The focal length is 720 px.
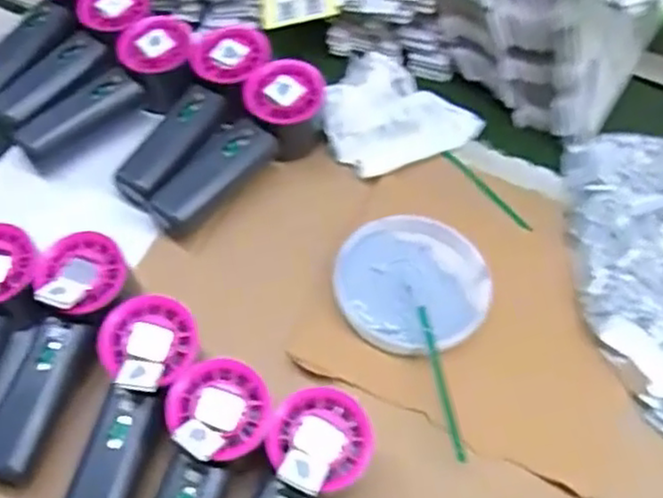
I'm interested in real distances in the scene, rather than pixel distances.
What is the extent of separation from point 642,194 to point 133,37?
39.7 cm

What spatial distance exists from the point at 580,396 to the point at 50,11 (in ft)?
1.633

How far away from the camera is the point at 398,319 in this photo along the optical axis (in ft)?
1.586

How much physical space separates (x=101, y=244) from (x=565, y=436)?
31.1 cm

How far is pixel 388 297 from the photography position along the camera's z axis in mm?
492

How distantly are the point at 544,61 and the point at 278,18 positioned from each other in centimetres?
21.7

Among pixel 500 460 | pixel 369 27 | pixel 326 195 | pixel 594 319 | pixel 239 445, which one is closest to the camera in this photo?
pixel 239 445

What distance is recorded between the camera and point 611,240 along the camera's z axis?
52.2 cm

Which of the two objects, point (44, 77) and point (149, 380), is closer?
point (149, 380)

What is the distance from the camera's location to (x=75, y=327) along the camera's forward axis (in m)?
0.431

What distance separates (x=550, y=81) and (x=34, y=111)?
0.399 meters

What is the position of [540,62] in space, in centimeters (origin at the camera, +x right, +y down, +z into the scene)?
(15.8, -14.2, 57.8)

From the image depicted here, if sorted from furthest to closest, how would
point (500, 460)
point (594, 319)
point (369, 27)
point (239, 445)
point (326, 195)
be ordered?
point (369, 27), point (326, 195), point (594, 319), point (500, 460), point (239, 445)

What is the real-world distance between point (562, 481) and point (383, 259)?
181 mm

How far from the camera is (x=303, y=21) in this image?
23.56 inches

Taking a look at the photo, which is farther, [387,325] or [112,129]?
[112,129]

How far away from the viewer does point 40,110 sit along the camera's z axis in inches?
21.10

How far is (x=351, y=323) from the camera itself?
0.476 m

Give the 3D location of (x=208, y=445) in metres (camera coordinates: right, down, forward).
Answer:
(-0.066, 0.106, 0.377)

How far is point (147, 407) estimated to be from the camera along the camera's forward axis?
1.324 ft

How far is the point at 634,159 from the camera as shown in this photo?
0.582m

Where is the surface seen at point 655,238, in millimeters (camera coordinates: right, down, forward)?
(220, -6, 517)
